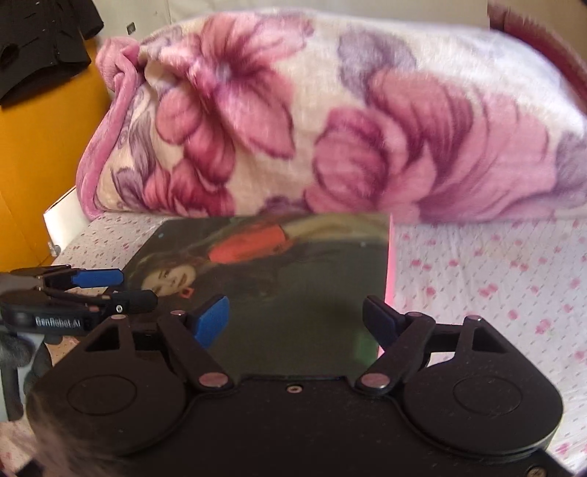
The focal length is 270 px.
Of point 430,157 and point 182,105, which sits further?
point 182,105

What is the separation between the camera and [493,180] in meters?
0.296

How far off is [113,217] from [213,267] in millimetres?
659

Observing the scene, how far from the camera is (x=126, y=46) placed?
53.1cm

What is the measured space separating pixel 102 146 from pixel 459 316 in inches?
32.58

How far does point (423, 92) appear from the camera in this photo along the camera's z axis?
0.292 meters

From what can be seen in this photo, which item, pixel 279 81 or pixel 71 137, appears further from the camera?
pixel 71 137

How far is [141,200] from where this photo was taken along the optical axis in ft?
1.838

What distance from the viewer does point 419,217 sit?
0.369 metres

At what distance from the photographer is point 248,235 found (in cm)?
23.6

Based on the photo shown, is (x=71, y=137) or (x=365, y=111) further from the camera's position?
(x=71, y=137)

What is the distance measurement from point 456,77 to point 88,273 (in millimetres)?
501

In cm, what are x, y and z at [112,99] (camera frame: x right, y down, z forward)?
(-101.2, -76.4, 111.7)

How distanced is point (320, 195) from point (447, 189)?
0.599 feet

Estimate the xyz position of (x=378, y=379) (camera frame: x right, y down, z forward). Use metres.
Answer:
(0.020, 0.033, 0.056)

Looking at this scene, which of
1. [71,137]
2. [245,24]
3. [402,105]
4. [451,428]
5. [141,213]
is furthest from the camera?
[71,137]

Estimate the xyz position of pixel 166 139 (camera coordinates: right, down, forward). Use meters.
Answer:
(-0.252, -0.192, 0.470)

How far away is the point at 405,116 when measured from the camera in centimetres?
30.3

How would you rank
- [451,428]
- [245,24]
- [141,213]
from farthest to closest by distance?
[141,213], [245,24], [451,428]

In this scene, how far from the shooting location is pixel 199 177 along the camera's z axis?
0.475 metres

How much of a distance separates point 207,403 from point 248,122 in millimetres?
397

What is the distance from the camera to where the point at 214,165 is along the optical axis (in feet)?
1.476

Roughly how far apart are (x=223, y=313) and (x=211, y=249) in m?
0.117
